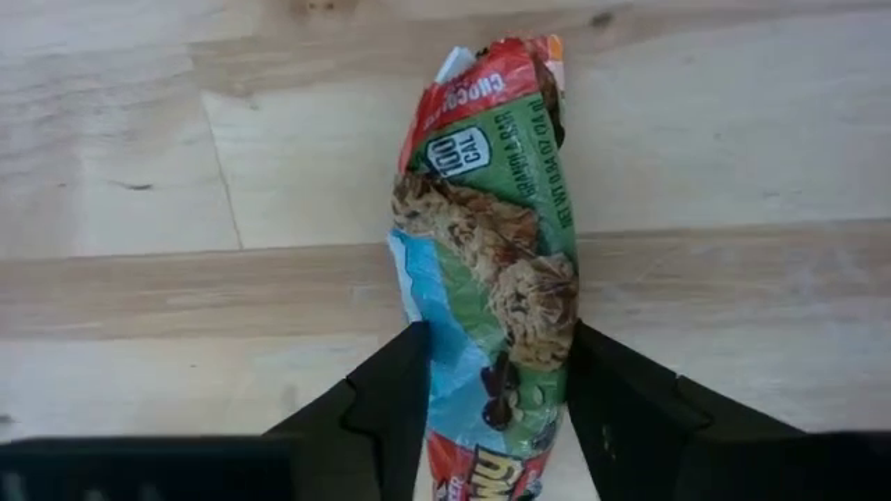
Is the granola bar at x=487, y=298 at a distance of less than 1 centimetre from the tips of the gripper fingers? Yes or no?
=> no
